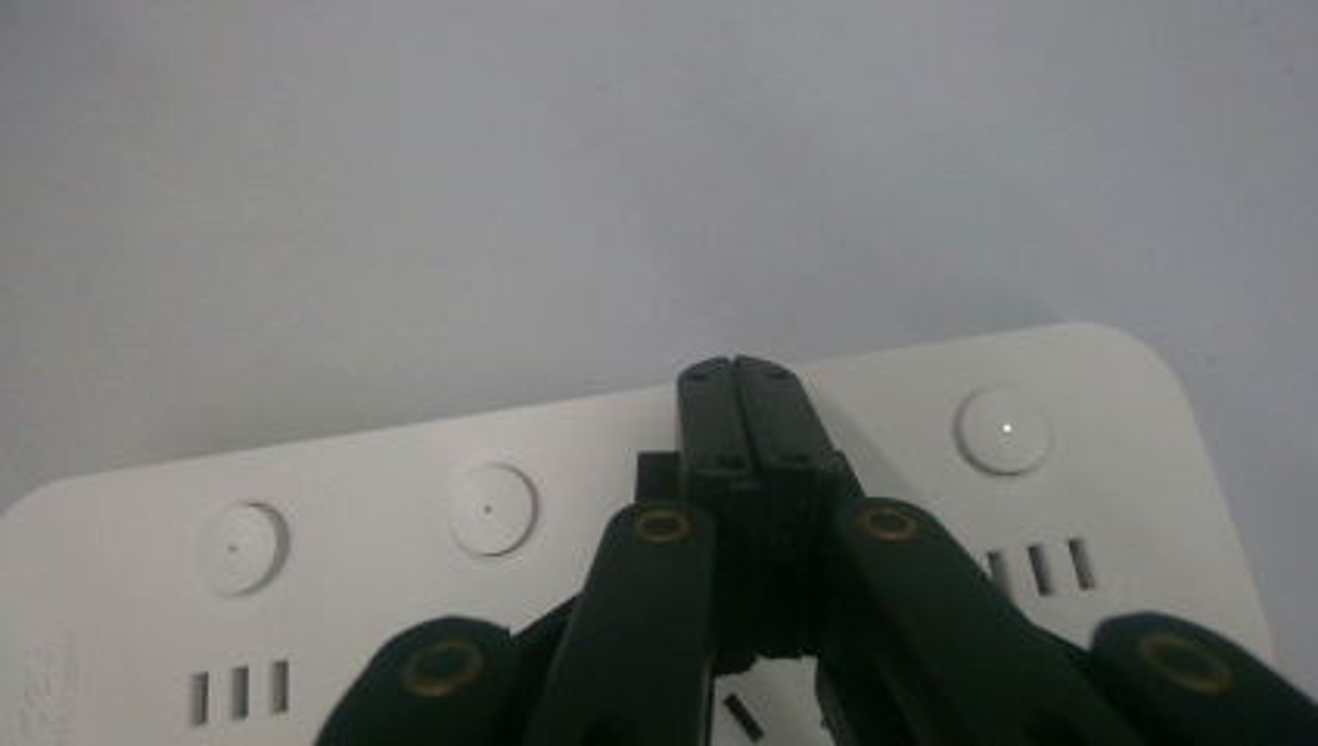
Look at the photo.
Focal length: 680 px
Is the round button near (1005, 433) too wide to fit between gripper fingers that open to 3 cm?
No.
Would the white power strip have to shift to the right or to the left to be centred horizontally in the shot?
Right.
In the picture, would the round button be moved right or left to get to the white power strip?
Left.
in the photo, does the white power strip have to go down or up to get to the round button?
Up.
